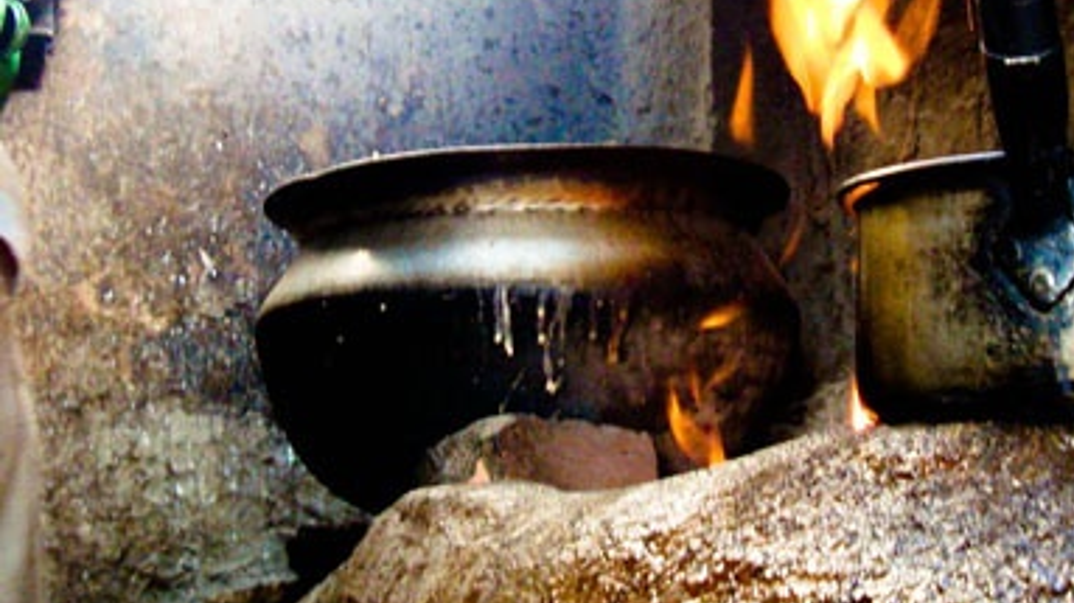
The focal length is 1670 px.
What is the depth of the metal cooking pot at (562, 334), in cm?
71.3
